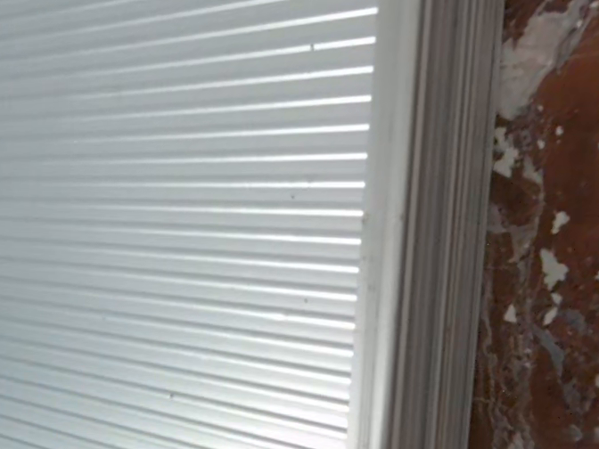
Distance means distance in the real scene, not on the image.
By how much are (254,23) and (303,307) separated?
56 millimetres

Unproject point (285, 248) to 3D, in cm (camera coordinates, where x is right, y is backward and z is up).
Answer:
(-0.3, -12.1, -0.5)

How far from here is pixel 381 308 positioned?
0.109 m

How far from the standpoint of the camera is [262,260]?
123 mm

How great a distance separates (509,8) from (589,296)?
0.075 meters

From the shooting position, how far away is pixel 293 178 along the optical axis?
0.122 metres

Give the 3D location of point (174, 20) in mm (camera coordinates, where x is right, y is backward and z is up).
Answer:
(-27, -142, 41)

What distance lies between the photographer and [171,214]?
0.447ft

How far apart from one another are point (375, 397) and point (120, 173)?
78mm

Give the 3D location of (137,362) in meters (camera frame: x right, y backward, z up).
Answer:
(-0.037, -0.137, -0.030)

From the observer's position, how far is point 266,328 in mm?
121

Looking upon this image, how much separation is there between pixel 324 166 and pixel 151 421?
6.6 cm

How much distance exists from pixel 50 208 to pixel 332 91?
0.080m

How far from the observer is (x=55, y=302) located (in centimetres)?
15.1

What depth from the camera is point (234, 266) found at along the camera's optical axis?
126 mm

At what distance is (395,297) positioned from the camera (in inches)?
4.28

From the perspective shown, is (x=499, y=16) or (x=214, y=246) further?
(x=499, y=16)

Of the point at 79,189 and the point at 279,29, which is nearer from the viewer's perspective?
the point at 279,29

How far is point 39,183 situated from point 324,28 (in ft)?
0.272

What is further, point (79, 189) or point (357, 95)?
point (79, 189)

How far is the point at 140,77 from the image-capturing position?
0.478ft
